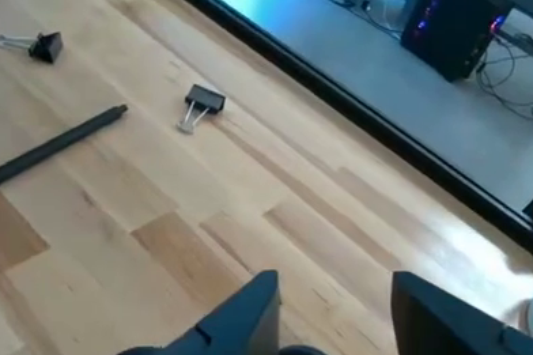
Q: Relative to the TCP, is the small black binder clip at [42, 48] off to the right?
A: no
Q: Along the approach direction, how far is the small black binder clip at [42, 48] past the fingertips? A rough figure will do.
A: approximately 330 mm
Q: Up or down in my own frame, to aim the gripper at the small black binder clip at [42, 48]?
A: up
